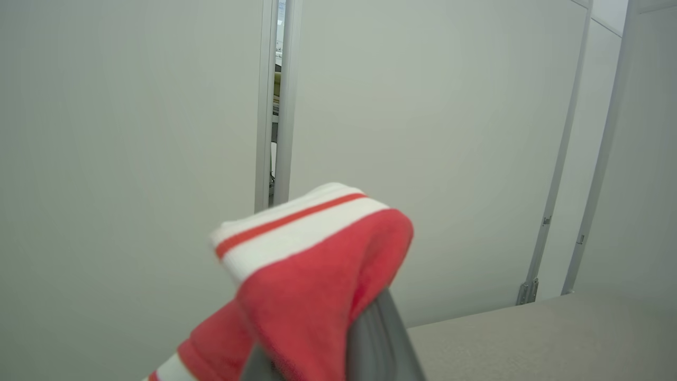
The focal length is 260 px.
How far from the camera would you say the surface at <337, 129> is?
61.2cm, roughly.

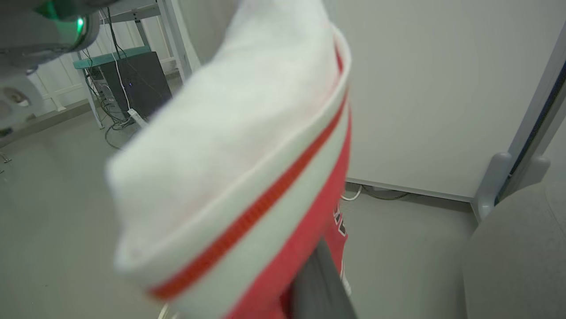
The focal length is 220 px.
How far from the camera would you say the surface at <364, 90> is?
57.7cm, roughly.

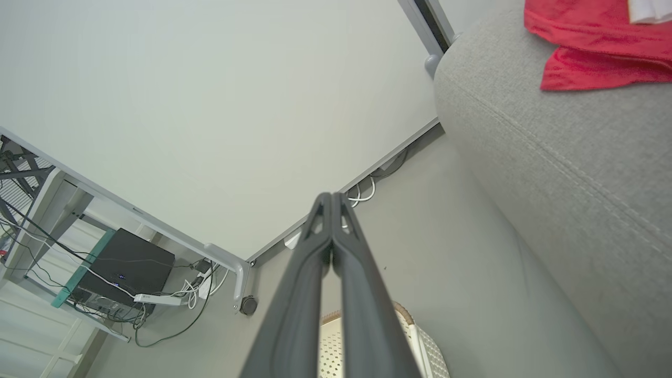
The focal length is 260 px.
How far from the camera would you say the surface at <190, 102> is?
64.9cm, roughly.

